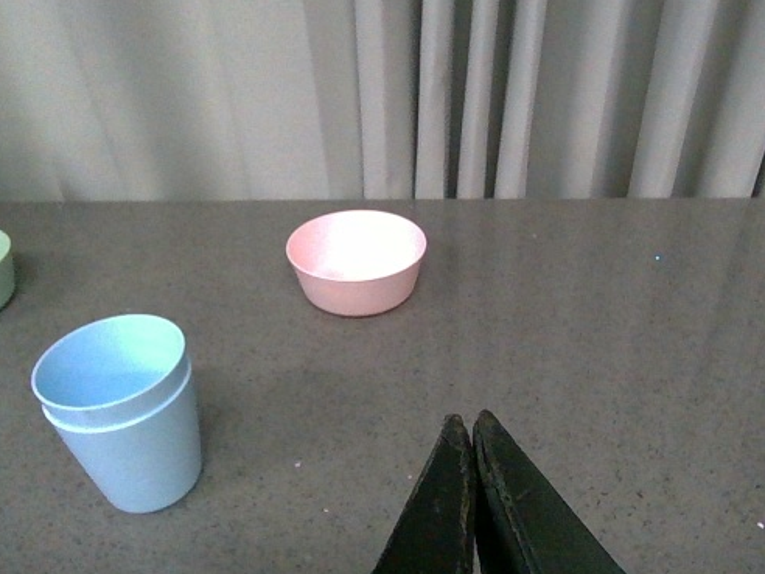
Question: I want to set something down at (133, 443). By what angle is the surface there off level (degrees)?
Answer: Approx. 83°.

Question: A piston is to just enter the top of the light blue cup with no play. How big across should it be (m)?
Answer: Approx. 0.071 meters.

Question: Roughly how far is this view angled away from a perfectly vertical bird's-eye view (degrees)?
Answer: Approx. 57°.

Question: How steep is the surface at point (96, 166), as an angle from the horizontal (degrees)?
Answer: Approx. 86°.

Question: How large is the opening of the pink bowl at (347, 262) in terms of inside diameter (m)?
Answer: Approx. 0.114 meters.

